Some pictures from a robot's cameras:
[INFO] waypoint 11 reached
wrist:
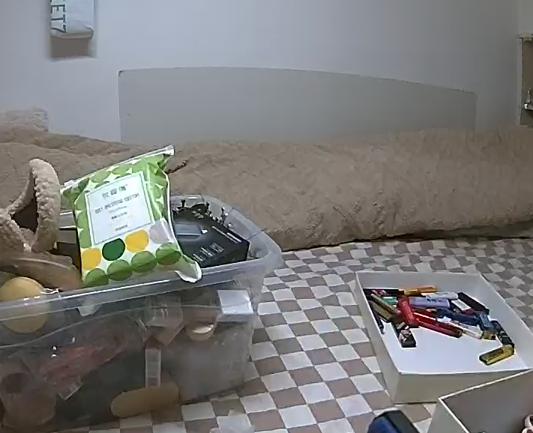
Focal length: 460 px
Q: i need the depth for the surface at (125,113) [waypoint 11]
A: 119.2 cm
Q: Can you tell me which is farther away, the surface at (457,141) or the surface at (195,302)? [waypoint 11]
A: the surface at (457,141)
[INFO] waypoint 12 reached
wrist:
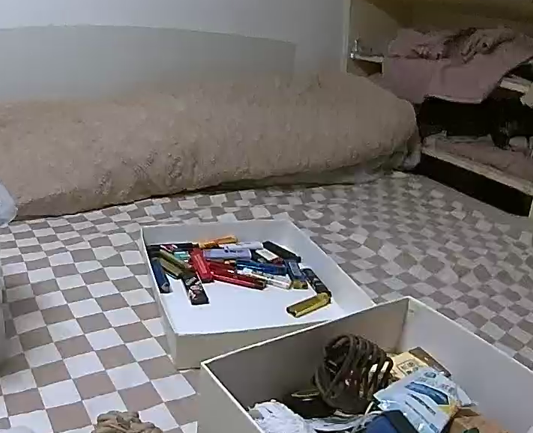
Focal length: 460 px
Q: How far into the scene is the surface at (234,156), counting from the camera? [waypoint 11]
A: 113.9 cm
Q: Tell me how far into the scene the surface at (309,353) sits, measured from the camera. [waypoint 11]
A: 66.4 cm
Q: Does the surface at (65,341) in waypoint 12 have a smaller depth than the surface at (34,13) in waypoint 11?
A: yes
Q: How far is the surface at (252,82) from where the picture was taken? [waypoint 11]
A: 126.1 cm
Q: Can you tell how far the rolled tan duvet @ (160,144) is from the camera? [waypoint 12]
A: 96.7 cm
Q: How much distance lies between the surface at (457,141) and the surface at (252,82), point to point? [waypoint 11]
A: 62.4 cm
